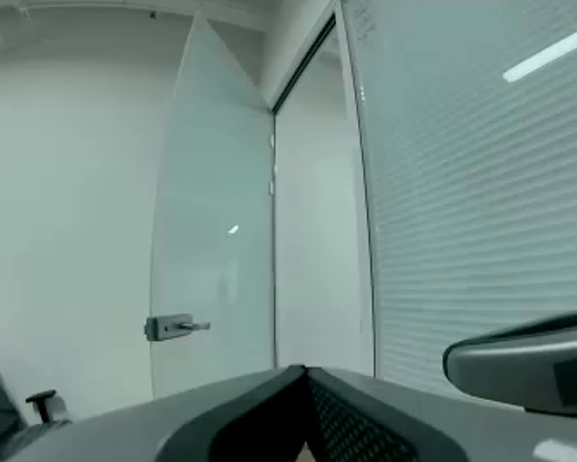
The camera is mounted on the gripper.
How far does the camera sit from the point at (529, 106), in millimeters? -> Relative to the camera, the point at (529, 106) sits at a depth of 345 mm.
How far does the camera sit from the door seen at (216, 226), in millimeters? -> Relative to the camera, the door seen at (216, 226) sits at a depth of 1046 mm.
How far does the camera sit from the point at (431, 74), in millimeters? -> Relative to the camera, the point at (431, 74) sits at a depth of 544 mm.
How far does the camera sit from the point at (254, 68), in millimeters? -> Relative to the camera, the point at (254, 68) sits at a depth of 1916 mm.
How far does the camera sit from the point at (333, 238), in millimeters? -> Relative to the camera, the point at (333, 238) sits at a depth of 1010 mm.
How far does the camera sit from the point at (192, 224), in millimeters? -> Relative to the camera, the point at (192, 224) sits at a depth of 909 mm.
